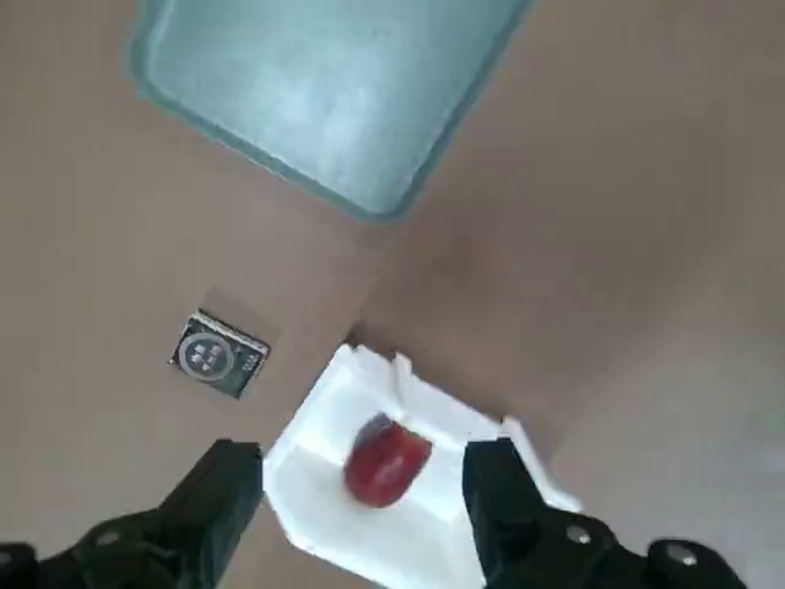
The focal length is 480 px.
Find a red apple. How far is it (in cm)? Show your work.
Location: (386, 457)
Opposite edges: (352, 447), (412, 482)
Size in pixels = sqrt((412 - 352)**2 + (482 - 447)**2) = 69 px
Physical size ~ 6.4 cm
Depth = focal length * physical size / size in pixels = 480 * 6.4 / 69 = 44.5 cm
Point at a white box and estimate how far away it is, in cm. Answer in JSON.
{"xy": [429, 540], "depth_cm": 47.6}
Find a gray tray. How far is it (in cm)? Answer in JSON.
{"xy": [324, 91], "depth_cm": 38.8}
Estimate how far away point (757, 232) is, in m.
0.440
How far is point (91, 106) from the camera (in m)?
0.382
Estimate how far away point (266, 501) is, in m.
0.500
